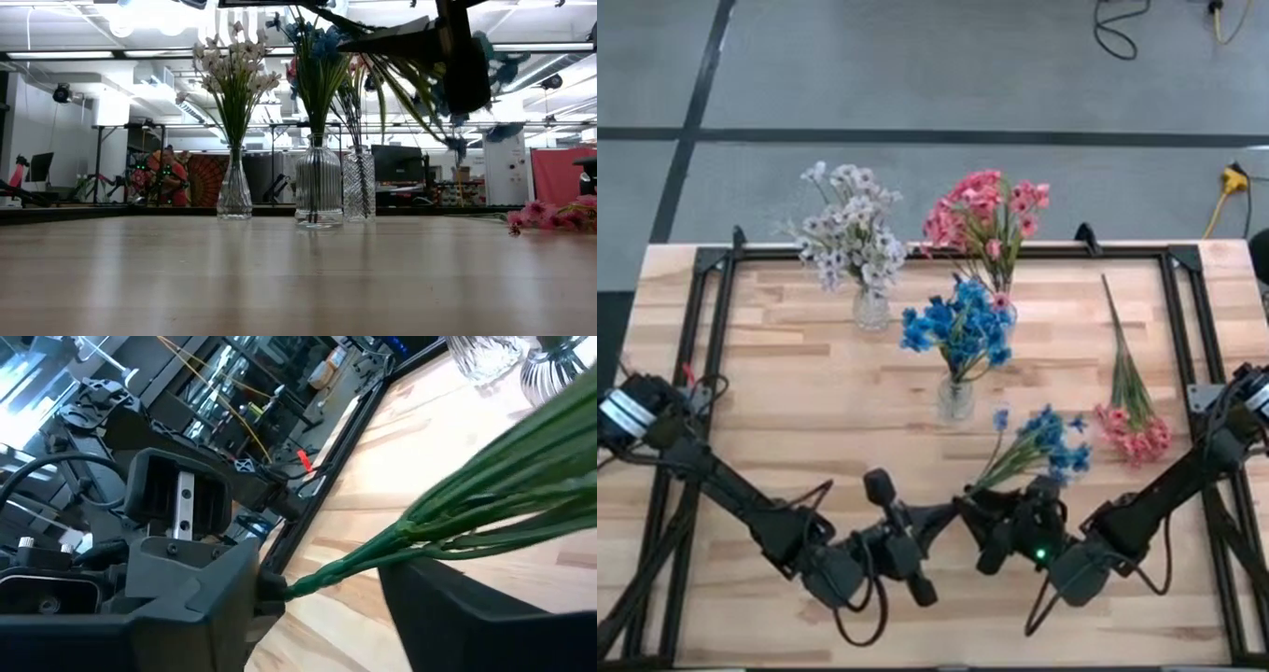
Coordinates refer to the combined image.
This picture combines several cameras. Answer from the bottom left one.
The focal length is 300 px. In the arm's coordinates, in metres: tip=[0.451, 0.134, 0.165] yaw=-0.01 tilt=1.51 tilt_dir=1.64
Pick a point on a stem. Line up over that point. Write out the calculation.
Stem: pixel (374, 555)
Where the gripper would land: (337, 561)
Error right in the image ≈ 0.014 m
Error up in the image ≈ -0.011 m
Image right, in the arm's axes = (cos(yaw), sin(yaw)) = (cos(-0.01), sin(-0.01)) = (1.000, -0.010)
Image up, in the arm's axes = (-sin(yaw), cos(yaw)) = (0.010, 1.000)
Move = error right × image right + error up × image up = 0.014 × (1.000, -0.010) + (-0.011) × (0.010, 1.000) = (0.014, -0.011) m
Target = tip + move = (0.451, 0.134) + (0.014, -0.011) = (0.465, 0.123) m
Length of the move = √(0.014² + (-0.011)²) = 0.018 m
Lined up before moving (within 0.02 m)? 0.018 < 0.02, so yes
